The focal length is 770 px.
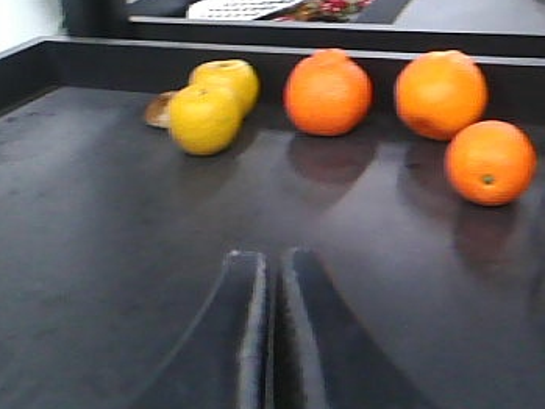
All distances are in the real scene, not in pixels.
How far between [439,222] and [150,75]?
51.7cm

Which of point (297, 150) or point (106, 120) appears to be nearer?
point (297, 150)

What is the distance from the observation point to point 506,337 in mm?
549

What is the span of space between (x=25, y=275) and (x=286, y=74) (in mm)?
429

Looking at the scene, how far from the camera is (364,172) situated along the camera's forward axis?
79.5 cm

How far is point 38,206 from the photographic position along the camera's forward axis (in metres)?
0.788

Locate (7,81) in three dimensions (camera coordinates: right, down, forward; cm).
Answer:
(-36.5, -16.8, 105.2)

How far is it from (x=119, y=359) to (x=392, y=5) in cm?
90.5

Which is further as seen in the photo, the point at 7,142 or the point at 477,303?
the point at 7,142

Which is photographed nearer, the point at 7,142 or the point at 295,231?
the point at 295,231

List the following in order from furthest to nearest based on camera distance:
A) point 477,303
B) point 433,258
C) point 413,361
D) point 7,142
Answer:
point 7,142, point 433,258, point 477,303, point 413,361

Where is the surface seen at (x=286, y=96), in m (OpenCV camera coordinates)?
(0.016, -0.125, 0.885)

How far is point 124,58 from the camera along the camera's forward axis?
106.0 cm

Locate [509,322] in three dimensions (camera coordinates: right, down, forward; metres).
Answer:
(0.167, 0.082, 0.564)

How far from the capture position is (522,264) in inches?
24.55

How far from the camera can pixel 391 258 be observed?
0.648 metres

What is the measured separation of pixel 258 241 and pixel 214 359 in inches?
23.83

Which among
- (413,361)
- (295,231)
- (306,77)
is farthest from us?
(306,77)

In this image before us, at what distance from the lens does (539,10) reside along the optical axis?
4.083ft

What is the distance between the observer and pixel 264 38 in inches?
42.03

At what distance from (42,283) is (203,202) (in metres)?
0.176

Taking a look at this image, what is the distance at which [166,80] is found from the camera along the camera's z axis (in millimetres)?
1046

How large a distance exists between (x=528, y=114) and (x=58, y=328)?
0.548 meters
